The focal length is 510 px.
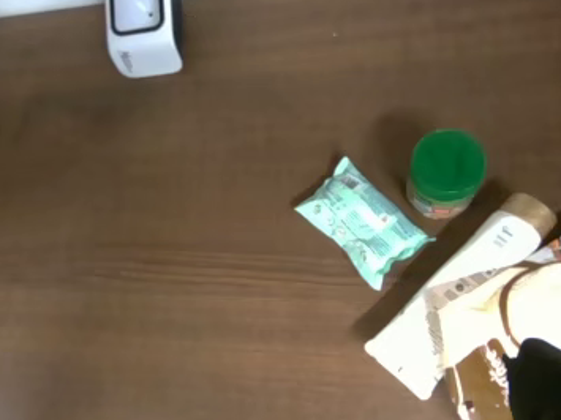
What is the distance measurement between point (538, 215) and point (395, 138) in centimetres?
17.2

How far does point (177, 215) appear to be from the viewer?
605mm

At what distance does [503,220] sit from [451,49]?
24.0 centimetres

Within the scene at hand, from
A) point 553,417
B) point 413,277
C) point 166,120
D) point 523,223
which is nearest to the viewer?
point 553,417

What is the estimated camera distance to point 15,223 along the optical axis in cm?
63.7

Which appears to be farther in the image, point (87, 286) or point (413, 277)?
point (87, 286)

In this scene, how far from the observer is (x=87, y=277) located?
596 mm

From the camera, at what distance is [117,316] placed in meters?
0.575

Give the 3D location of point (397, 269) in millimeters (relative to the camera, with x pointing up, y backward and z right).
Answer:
(-60, -546, 120)

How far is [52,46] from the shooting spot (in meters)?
0.727

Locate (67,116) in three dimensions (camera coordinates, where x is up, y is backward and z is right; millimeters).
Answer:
(130, -680, -295)

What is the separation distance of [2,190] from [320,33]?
0.469 meters

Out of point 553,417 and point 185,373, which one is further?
point 185,373

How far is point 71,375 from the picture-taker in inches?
22.08

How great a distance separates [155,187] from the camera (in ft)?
2.039

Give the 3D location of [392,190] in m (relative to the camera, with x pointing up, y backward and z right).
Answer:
(0.023, -0.574, 0.122)

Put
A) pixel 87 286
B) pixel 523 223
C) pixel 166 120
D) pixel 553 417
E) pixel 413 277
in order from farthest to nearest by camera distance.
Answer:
pixel 166 120 > pixel 87 286 > pixel 413 277 > pixel 523 223 > pixel 553 417

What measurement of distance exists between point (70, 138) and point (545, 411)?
678 millimetres

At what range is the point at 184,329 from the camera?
22.01 inches

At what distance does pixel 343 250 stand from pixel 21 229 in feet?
1.325

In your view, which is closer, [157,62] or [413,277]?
[413,277]

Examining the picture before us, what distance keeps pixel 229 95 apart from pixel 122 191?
183mm

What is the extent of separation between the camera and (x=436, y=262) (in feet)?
1.778
